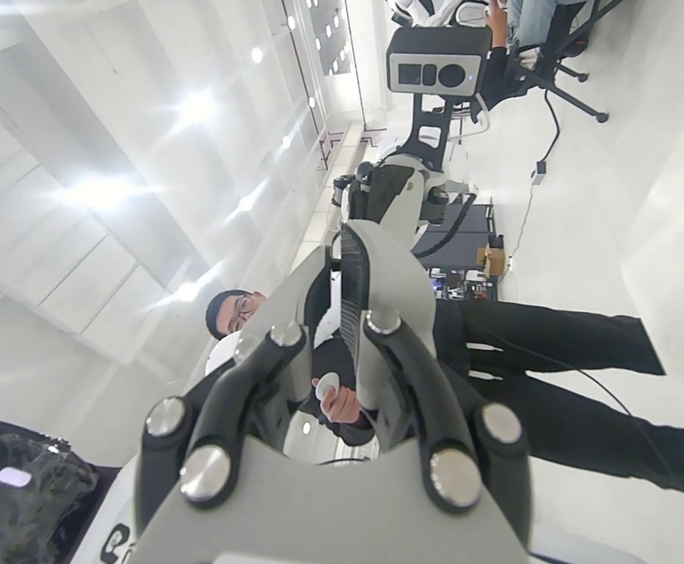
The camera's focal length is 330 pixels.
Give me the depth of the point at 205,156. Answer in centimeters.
That's 364.2 centimeters.

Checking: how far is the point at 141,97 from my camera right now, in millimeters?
It's about 2866 millimeters away.

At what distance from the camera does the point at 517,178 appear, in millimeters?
I'd estimate 3534 millimeters.

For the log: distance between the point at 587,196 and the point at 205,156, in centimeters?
Around 366.4 centimeters.

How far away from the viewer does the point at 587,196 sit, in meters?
Roughly 2.062 meters.

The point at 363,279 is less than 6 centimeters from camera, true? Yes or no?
No.

